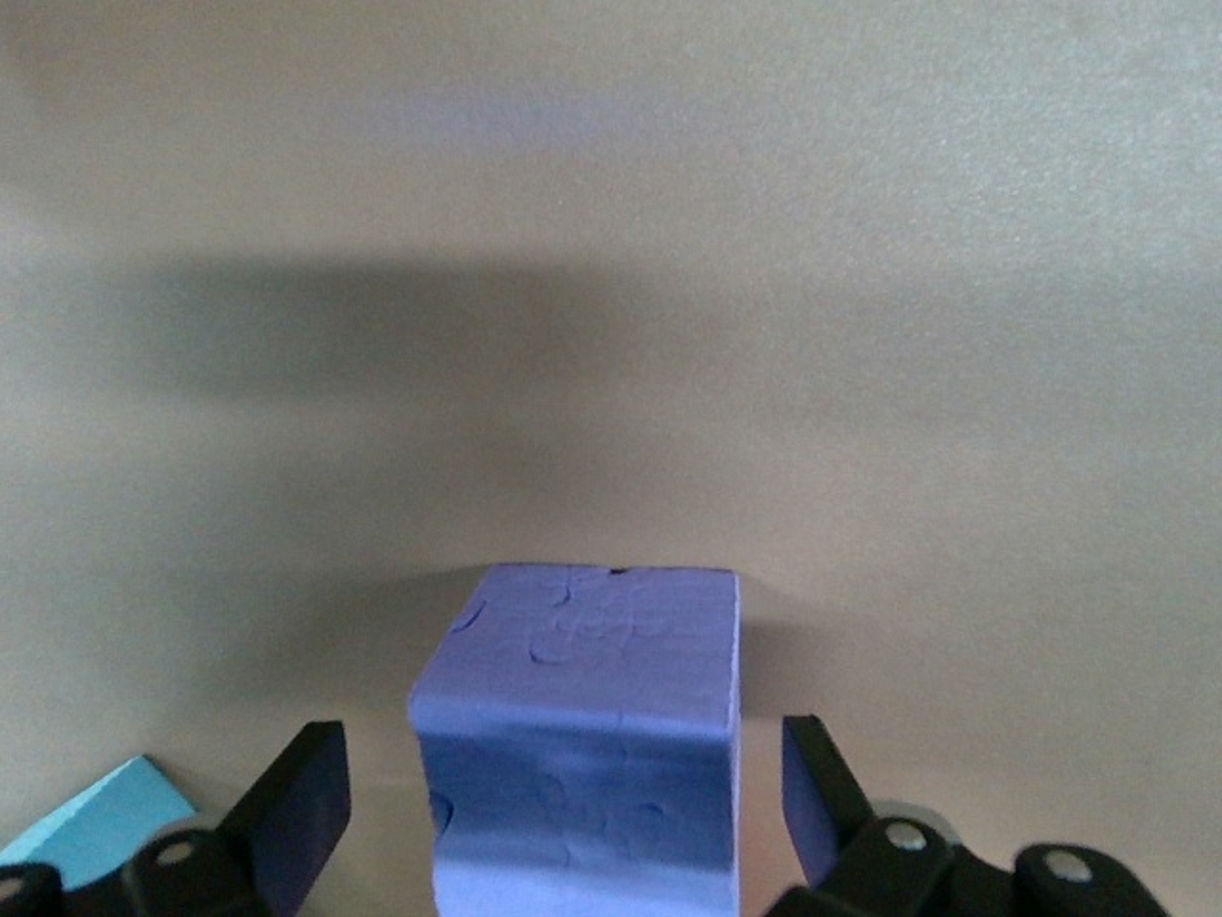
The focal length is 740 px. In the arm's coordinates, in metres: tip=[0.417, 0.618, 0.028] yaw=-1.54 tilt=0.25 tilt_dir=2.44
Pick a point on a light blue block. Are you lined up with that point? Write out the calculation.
Light blue block: at (90, 835)
Where the gripper would land: (567, 730)
Error right in the image ≈ -0.133 m
Error up in the image ≈ -0.049 m
Image right, in the arm's axes = (cos(yaw), sin(yaw)) = (cos(-1.54), sin(-1.54)) = (0.031, -1.000)
Image up, in the arm's axes = (-sin(yaw), cos(yaw)) = (1.000, 0.031)
Move = error right × image right + error up × image up = -0.133 × (0.031, -1.000) + (-0.049) × (1.000, 0.031) = (-0.053, 0.131) m
Target = tip + move = (0.417, 0.618) + (-0.053, 0.131) = (0.364, 0.749) m
Length of the move = √((-0.053)² + 0.131²) = 0.141 m
Lined up (within 0.02 m)? 0.141 ≥ 0.02, so no
